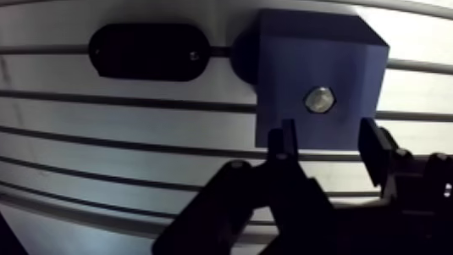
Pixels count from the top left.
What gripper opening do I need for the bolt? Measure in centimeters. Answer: Approx. 1.8 centimeters.
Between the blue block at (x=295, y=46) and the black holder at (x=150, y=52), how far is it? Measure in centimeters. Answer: Approx. 12.3 centimeters.
